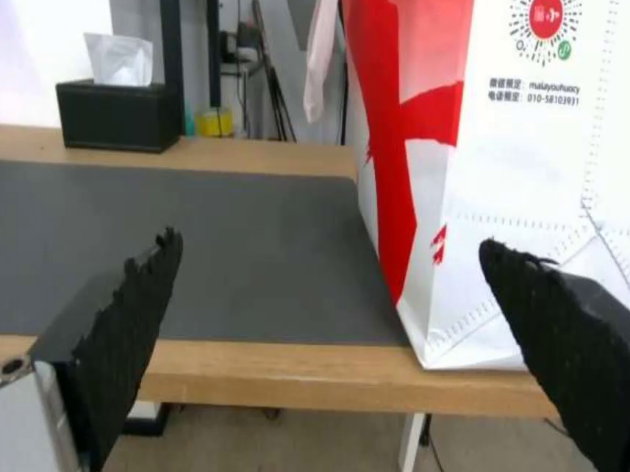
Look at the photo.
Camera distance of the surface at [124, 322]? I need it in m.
0.084
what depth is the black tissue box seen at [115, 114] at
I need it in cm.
67.7
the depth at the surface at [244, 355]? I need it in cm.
27.8
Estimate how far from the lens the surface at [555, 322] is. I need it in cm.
9.0
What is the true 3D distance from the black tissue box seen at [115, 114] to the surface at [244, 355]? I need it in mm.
575
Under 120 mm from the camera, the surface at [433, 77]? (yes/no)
No
